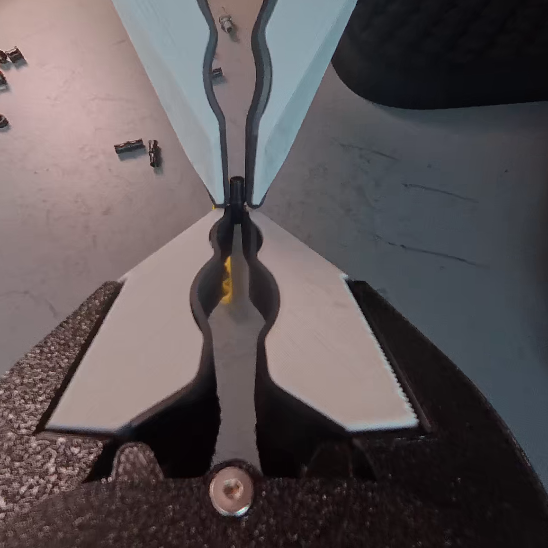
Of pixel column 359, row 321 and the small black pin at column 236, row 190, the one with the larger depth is the small black pin at column 236, row 190.
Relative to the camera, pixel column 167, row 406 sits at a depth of 7 cm.
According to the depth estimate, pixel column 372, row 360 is 8 cm from the camera.
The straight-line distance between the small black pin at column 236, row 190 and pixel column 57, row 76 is 18 cm.
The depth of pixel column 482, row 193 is 21 cm.
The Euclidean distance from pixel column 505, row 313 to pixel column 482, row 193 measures 6 cm.
